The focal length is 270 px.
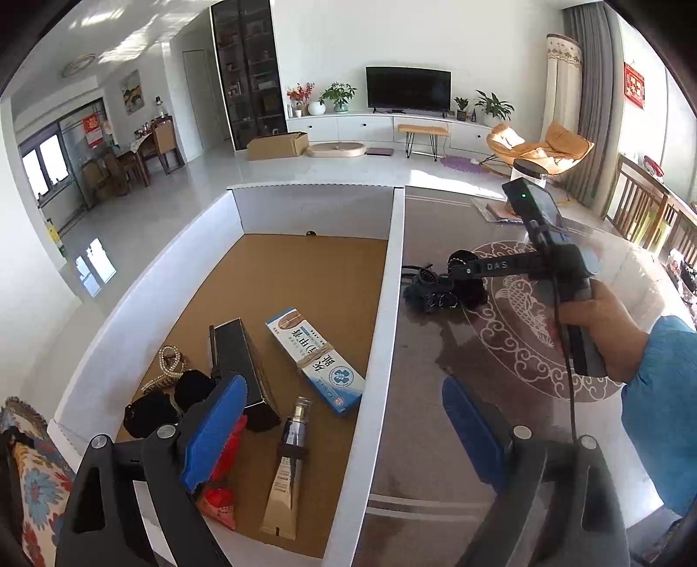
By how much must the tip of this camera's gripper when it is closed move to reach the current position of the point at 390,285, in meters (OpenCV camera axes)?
(0.041, -0.047, 0.090)

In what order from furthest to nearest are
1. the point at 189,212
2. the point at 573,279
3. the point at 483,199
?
the point at 189,212 > the point at 483,199 > the point at 573,279

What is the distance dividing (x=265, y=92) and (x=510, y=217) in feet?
9.991

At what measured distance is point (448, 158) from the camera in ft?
7.312

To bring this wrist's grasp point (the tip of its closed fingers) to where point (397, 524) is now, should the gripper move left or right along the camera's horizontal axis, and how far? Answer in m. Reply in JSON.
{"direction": "right", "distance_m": 0.047}

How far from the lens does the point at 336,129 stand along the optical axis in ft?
7.937

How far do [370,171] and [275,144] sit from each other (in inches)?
44.31

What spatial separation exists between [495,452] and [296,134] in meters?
2.929

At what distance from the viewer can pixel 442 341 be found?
0.291 m

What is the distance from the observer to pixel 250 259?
1.382 feet

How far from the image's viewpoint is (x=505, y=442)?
61mm

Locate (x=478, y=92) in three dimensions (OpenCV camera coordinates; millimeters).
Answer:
(1412, -2147, 1885)

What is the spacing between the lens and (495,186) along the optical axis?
1.779 metres

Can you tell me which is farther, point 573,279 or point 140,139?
point 140,139

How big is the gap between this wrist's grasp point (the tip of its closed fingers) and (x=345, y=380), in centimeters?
11.7

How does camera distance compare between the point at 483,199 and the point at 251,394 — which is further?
the point at 483,199

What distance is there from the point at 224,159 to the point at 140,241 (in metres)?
1.773

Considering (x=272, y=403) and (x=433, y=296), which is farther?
(x=433, y=296)

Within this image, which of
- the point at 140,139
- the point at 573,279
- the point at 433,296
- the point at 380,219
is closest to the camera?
the point at 573,279

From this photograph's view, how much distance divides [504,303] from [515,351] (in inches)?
3.13

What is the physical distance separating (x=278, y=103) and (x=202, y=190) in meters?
1.299

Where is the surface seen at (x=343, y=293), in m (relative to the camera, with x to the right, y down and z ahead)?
(0.002, -0.009, 0.351)

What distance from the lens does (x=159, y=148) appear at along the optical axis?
8.903ft

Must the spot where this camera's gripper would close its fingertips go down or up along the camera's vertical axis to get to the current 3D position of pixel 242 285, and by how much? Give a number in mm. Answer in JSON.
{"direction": "up", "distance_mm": 56}

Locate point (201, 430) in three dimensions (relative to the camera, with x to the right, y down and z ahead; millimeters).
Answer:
(-44, 41, 69)

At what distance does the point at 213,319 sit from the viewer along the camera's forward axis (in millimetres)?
337

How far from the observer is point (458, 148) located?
224.0 cm
